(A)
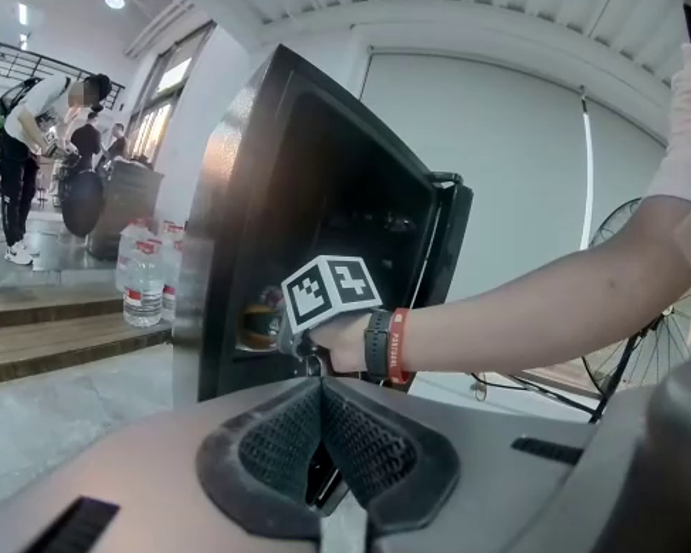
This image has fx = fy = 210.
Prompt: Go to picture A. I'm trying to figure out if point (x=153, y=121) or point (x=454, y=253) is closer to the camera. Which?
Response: point (x=454, y=253)

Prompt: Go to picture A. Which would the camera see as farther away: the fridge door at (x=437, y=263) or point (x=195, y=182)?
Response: point (x=195, y=182)

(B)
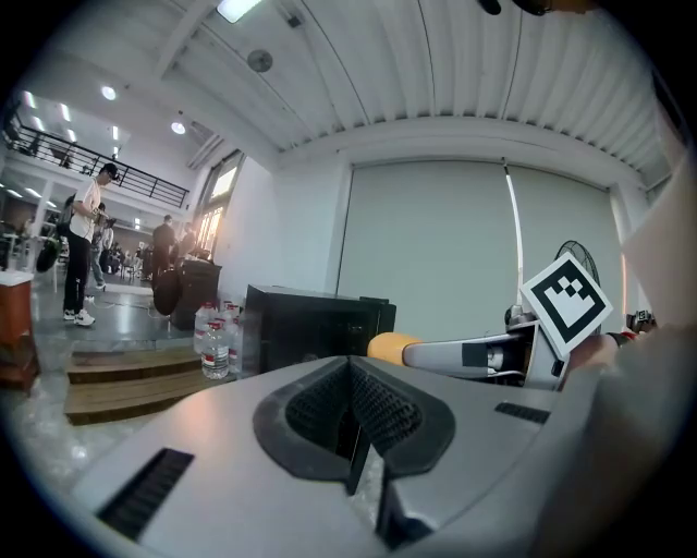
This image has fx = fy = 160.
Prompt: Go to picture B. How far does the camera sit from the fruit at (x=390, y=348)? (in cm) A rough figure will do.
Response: about 18 cm

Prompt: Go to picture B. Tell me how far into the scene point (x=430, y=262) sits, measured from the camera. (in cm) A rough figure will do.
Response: about 152 cm

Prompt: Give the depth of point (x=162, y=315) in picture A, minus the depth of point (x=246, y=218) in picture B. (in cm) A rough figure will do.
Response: -125 cm

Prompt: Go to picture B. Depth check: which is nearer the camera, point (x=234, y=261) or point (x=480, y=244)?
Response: point (x=480, y=244)

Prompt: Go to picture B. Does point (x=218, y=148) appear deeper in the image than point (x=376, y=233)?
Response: yes

